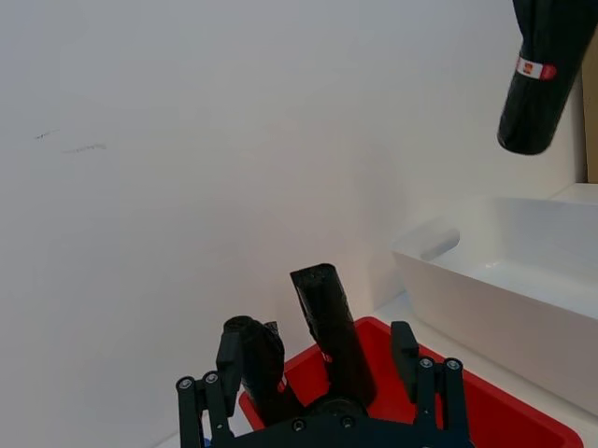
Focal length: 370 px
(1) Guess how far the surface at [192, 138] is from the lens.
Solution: 41.8 centimetres.
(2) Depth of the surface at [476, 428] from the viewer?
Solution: 31.8 centimetres.
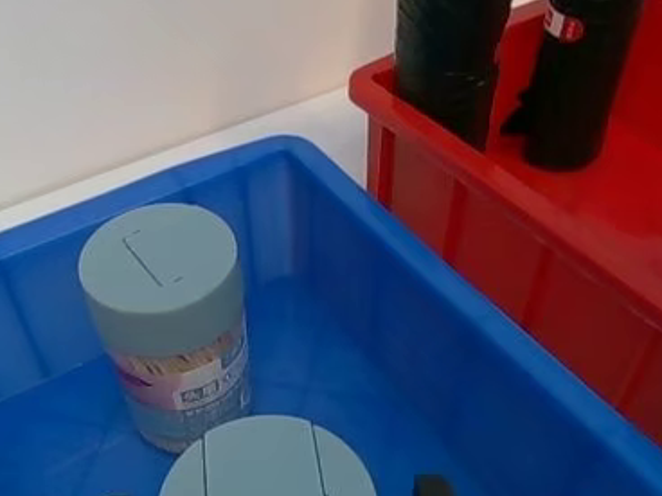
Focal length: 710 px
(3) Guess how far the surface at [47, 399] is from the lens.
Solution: 26.0 centimetres.
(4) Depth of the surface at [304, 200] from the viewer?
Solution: 27.6 centimetres.
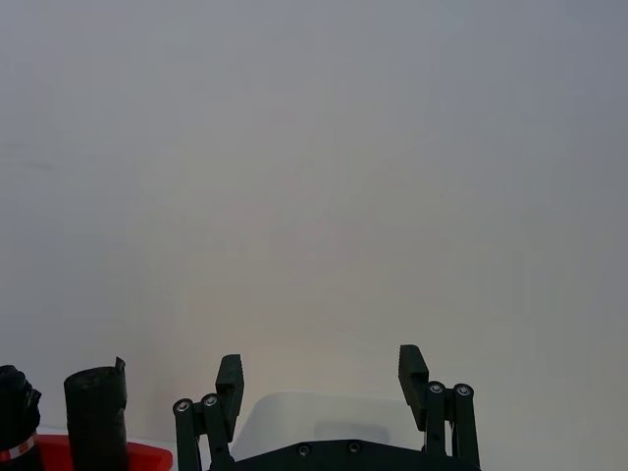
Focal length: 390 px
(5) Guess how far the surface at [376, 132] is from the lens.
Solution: 38.0 centimetres.
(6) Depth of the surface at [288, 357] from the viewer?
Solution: 44.5 centimetres.
